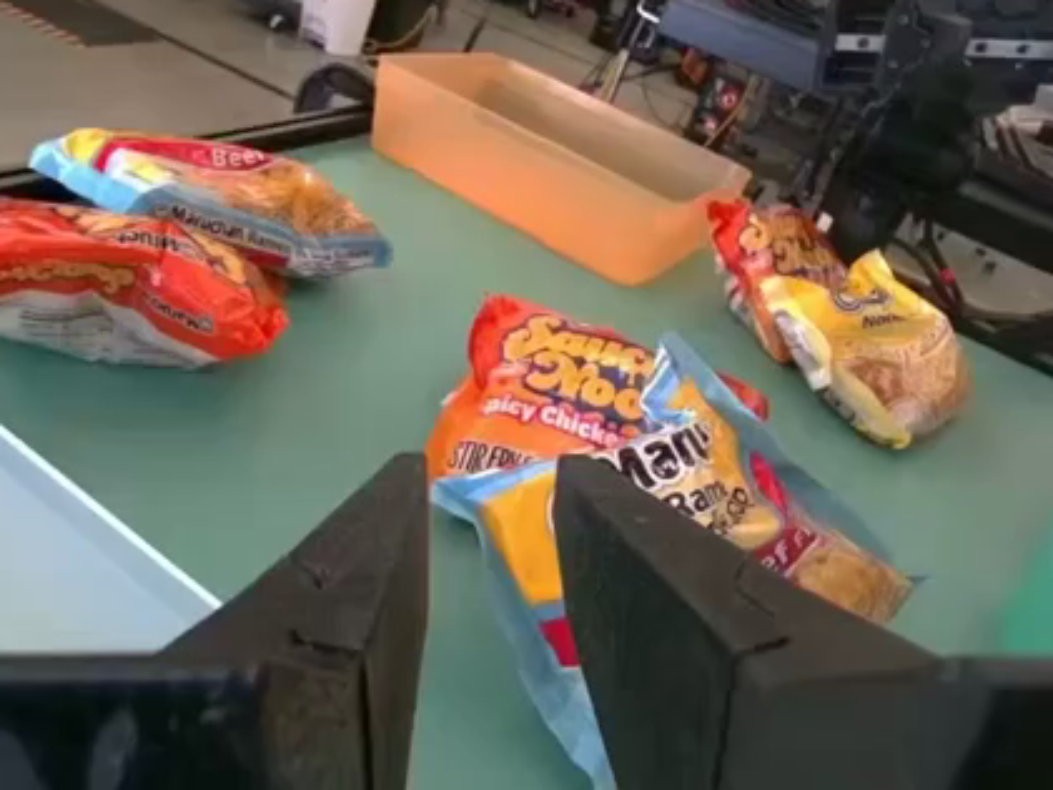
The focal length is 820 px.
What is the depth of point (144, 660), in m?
0.036
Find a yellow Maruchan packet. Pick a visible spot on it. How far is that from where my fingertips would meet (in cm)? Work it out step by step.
Where the fingertips would meet: at (496, 489), depth ~ 11.0 cm
Yellow Maruchan packet: at (873, 342), depth ~ 47.2 cm
Ahead = object depth - fingertip depth = 47.2 - 11.0 = 36.2 cm
Right of the fingertips ~ 25.5 cm
Down from the fingertips ~ -2.2 cm
Straight-line distance = sqrt(ahead**2 + right**2 + down**2) = sqrt(36.2**2 + 25.5**2 + (-2.2)**2) = 44.3 cm
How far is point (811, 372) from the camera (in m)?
0.468
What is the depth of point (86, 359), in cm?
31.8
